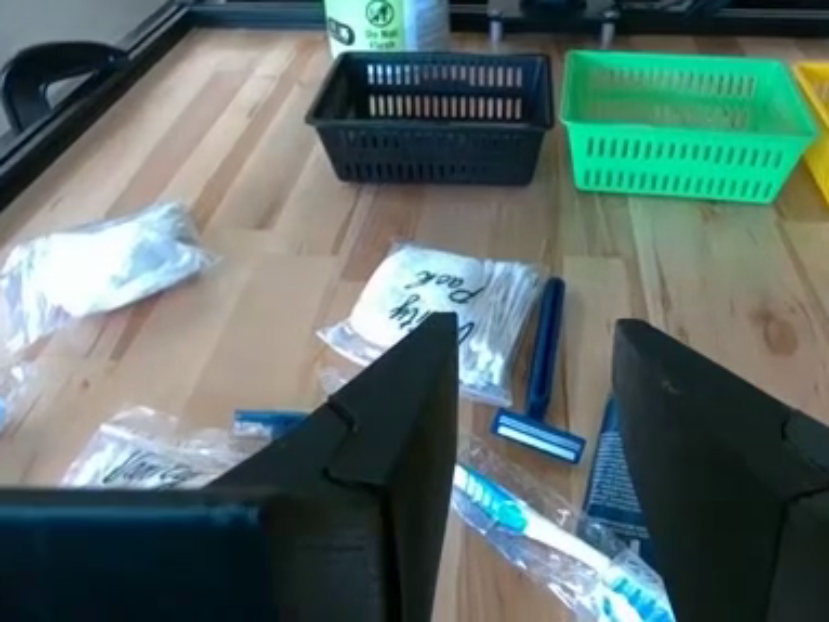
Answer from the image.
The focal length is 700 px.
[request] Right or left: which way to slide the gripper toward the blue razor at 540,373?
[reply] right
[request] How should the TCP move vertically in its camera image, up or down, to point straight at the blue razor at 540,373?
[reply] down
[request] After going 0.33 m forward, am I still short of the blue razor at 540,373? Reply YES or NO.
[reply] NO
